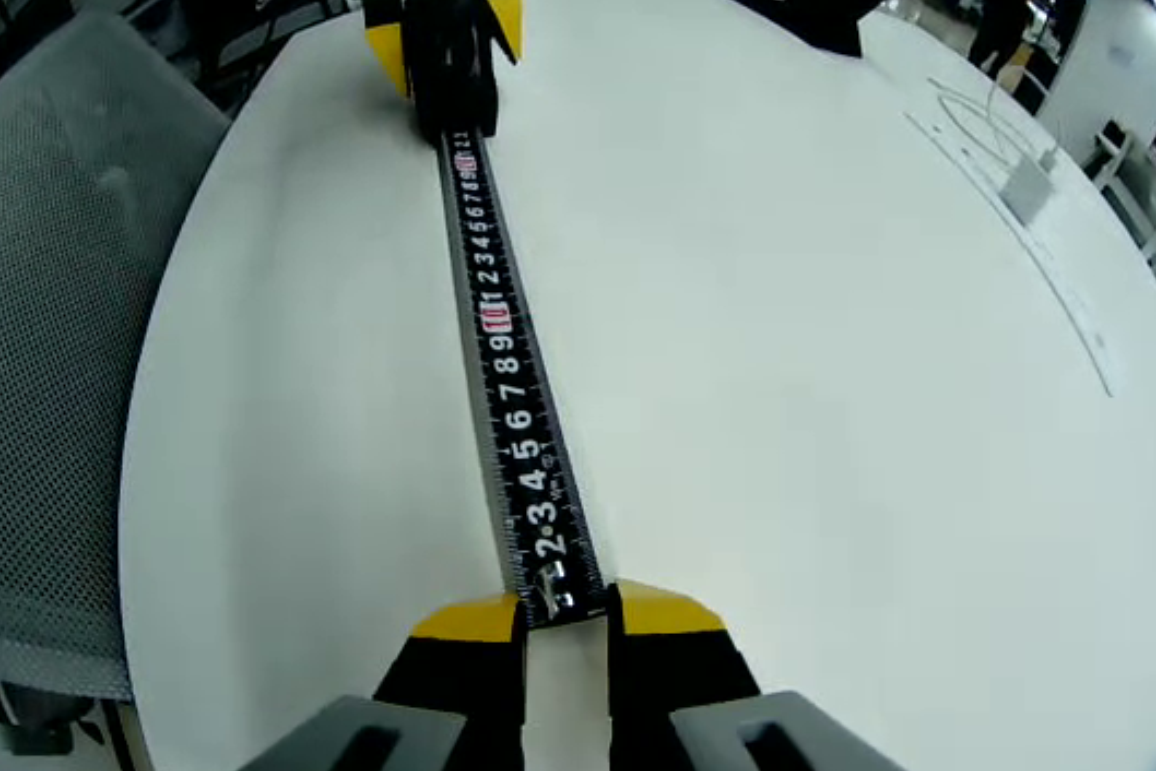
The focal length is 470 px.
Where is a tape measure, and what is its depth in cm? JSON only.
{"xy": [532, 494], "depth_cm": 13.1}
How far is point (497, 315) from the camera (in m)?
0.163
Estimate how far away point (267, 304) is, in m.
0.185
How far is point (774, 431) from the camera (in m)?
0.149
